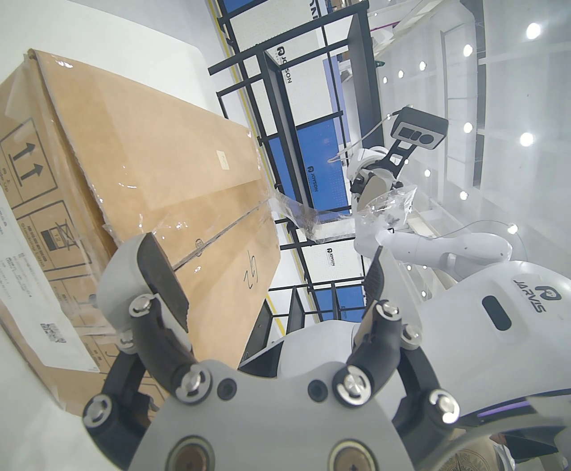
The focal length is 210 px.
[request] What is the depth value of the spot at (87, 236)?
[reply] 9.7 centimetres.
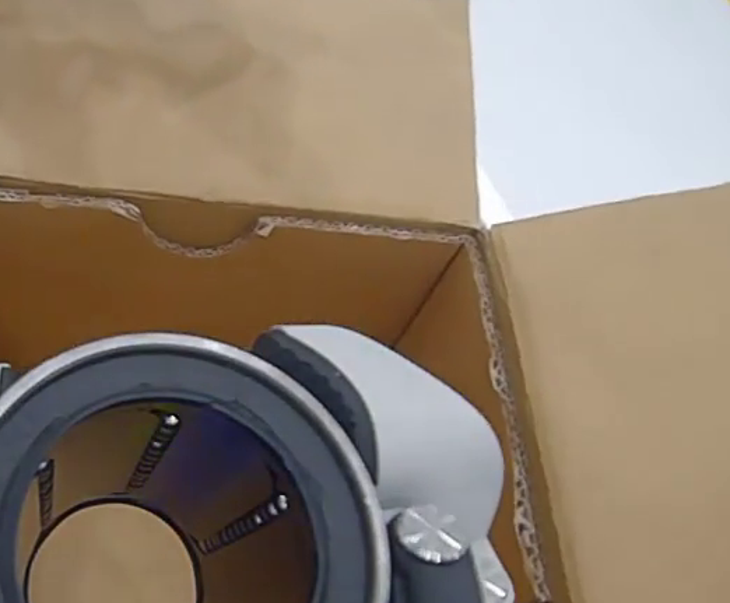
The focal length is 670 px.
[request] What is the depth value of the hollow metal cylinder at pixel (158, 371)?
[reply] 8.1 centimetres.
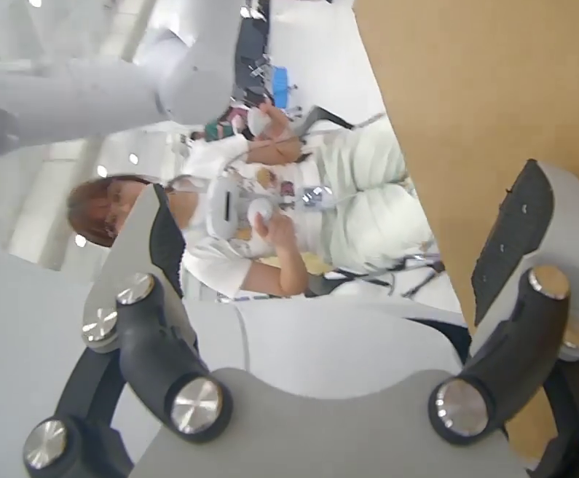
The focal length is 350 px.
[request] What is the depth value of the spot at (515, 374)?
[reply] 6.1 centimetres.
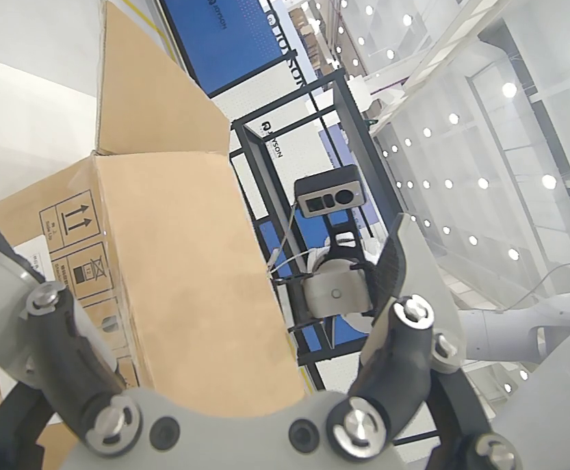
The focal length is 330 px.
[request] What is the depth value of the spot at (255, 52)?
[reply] 301.4 centimetres.
